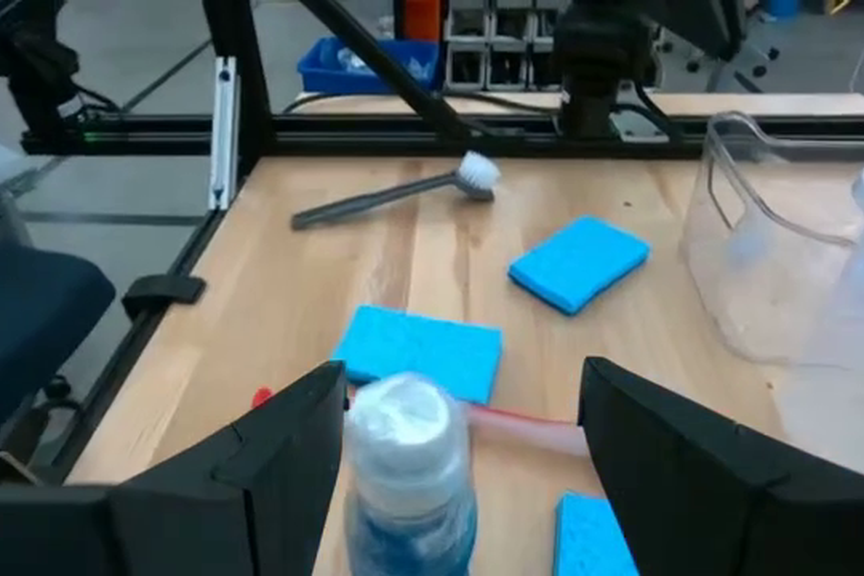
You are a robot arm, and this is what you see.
[request] Which is safer from a crop that removes the top part of the photo, the blue sponge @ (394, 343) or the bottle @ (412, 503)?
a) the blue sponge
b) the bottle
[reply] b
[request] If a grayscale depth render shows close things white and distant things black, which would be whiter, the bottle @ (412, 503) or the blue sponge?
a) the blue sponge
b) the bottle
[reply] b
